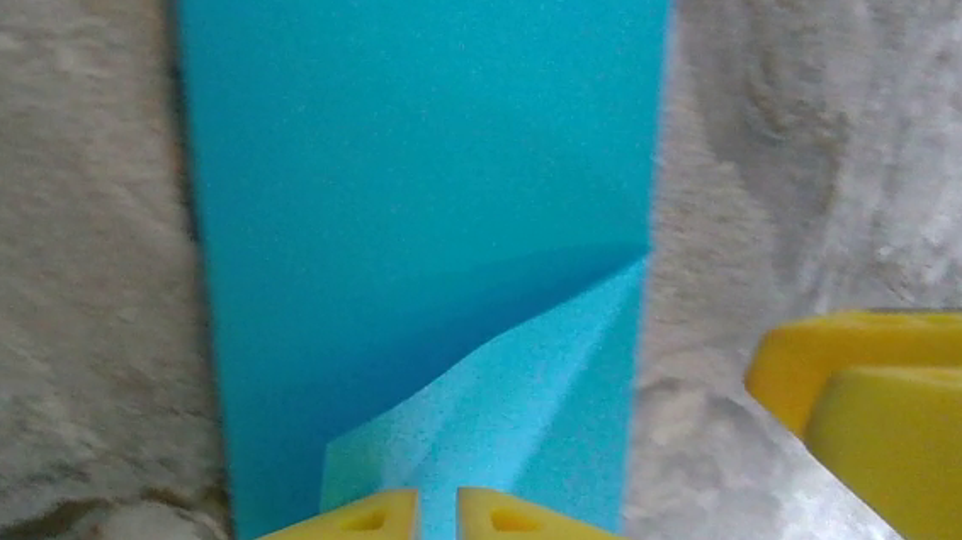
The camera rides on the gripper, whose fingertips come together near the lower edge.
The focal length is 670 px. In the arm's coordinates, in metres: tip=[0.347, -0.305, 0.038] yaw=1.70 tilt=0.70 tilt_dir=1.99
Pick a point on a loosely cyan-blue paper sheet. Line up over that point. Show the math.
Loosely cyan-blue paper sheet: at (424, 46)
Going straight down, the gripper lands at: (353, 463)
Error right in the picture: about 0.014 m
Error up in the picture: about 0.065 m
Picture right, in the arm's axes = (cos(yaw), sin(yaw)) = (cos(1.70), sin(1.70)) = (-0.129, 0.992)
Picture up, in the arm's axes = (-sin(yaw), cos(yaw)) = (-0.992, -0.129)
Move = error right * picture right + error up * picture up = 0.014 * (-0.129, 0.992) + 0.065 * (-0.992, -0.129) = (-0.066, 0.006) m
New position = tip + move = (0.347, -0.305) + (-0.066, 0.006) = (0.281, -0.299) m
Distance to move = sqrt((-0.066)^2 + 0.006^2) = 0.066 m
Lined up already (within 0.02 m)? 0.066 >= 0.02, so no
